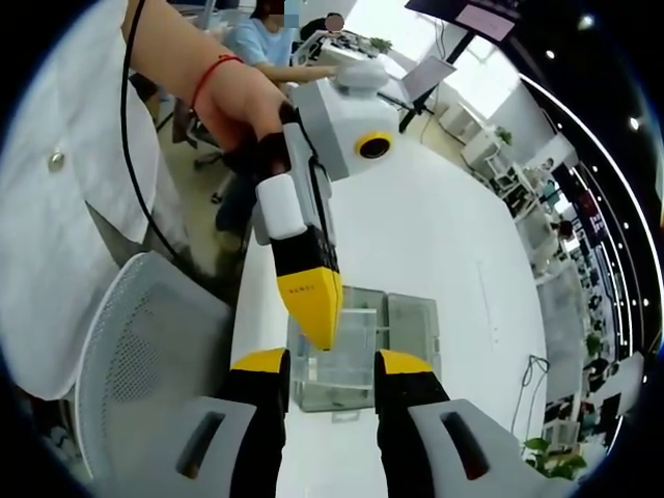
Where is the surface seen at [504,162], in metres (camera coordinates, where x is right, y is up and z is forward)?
(2.612, 1.395, 2.358)

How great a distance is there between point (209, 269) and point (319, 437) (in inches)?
35.79

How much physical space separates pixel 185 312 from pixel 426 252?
43.9 cm

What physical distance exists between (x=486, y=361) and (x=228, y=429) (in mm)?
552

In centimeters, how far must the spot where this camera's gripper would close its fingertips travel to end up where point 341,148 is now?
13.3

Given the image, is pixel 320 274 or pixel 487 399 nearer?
pixel 320 274

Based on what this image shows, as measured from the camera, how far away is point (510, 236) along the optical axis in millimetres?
757

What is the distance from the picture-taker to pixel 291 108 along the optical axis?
118 millimetres

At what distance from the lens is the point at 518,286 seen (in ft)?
1.952

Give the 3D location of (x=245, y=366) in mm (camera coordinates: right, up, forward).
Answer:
(-37, -48, 79)

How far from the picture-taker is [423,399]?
5.8 centimetres

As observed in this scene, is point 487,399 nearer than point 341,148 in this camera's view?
No

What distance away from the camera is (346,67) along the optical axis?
103 mm

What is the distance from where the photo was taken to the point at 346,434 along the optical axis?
225mm

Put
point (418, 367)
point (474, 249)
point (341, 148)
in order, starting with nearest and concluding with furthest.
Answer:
1. point (418, 367)
2. point (341, 148)
3. point (474, 249)

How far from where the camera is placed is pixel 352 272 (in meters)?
0.346

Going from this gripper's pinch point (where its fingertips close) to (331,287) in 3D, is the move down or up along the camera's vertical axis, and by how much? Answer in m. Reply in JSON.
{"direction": "up", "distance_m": 0.046}

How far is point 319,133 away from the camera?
0.396 ft

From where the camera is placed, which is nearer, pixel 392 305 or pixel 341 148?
pixel 341 148

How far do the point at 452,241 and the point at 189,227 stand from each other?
114.1 centimetres

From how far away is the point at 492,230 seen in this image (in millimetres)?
662

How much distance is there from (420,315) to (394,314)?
0.057 meters

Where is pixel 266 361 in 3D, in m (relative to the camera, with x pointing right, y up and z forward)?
(-0.030, -0.049, 0.088)

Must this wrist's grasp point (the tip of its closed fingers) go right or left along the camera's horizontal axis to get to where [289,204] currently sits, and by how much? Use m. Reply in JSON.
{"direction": "left", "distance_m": 0.025}

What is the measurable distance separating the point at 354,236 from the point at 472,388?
41.2cm

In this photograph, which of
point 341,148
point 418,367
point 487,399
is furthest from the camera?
point 487,399

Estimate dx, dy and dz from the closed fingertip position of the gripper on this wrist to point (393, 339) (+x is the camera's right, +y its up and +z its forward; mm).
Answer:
(83, -60, 163)
